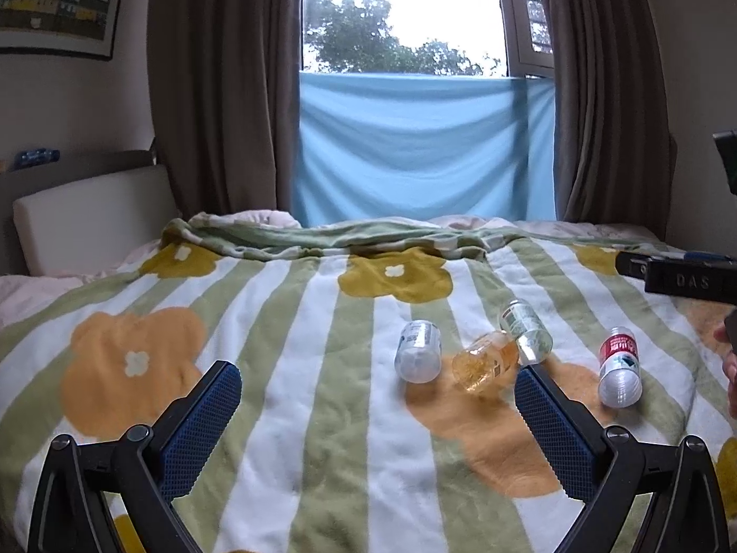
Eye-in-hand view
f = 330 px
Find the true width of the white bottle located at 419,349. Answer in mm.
57 mm
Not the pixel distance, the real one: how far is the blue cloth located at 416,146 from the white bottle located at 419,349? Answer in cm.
98.9 cm
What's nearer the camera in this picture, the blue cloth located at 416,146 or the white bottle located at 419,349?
the white bottle
